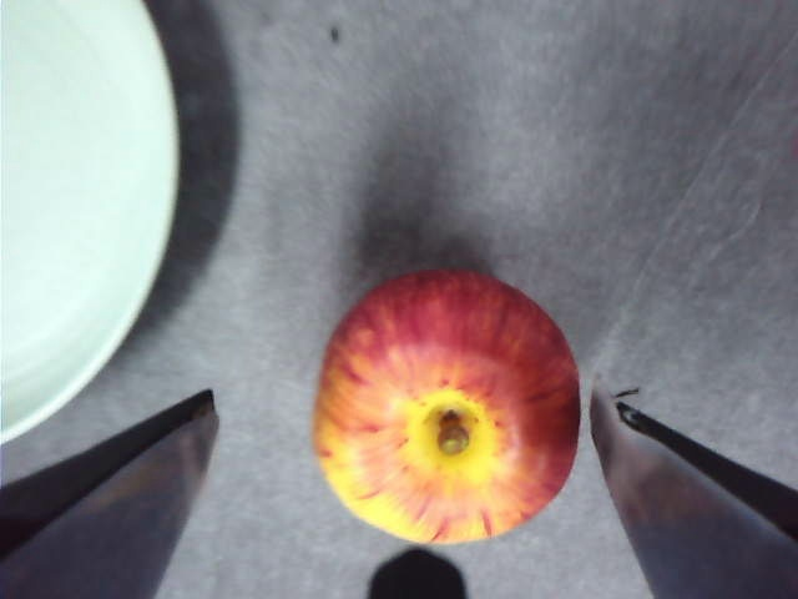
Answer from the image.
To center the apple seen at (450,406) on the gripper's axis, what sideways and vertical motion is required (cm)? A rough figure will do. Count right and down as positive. +1, +0
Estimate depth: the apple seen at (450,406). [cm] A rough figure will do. 13
